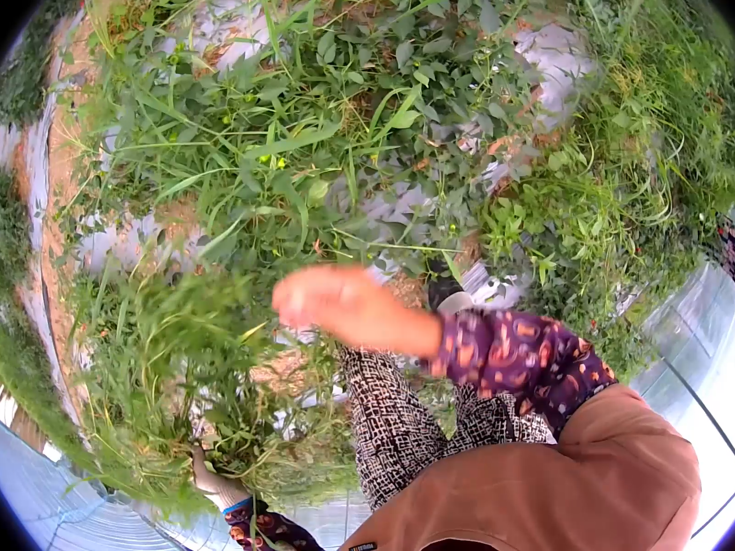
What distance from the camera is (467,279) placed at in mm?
1015

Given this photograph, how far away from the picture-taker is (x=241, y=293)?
1.669 feet

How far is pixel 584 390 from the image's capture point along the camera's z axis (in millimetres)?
198

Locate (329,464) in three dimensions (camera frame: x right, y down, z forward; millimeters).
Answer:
(-269, 1293, 1608)

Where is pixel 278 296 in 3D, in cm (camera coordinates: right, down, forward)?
(-8.8, 2.0, 26.8)

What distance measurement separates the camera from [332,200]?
77.2 centimetres

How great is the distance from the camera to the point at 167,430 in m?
0.348

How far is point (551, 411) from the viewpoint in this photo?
0.727 feet

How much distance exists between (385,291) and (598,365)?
243 mm

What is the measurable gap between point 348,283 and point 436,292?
0.696 m

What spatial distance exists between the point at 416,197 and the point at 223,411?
70.8 cm

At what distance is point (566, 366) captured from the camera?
0.773ft

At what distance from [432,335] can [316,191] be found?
1.044 ft

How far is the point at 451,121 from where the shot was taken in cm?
61.3

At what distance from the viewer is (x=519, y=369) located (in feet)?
0.841

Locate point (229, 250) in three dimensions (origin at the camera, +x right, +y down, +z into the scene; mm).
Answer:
(-232, -42, 434)
